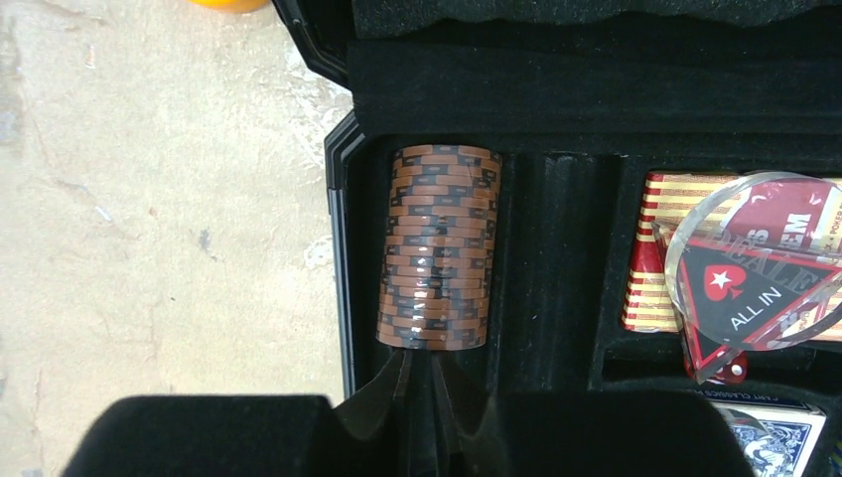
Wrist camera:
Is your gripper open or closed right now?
The gripper looks nearly closed, with only a small gap between its fingers.
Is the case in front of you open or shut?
The case is open.
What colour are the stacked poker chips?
The poker chips are brown with black markings.
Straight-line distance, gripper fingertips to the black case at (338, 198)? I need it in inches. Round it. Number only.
2
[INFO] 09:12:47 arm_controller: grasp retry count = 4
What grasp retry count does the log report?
4 retries
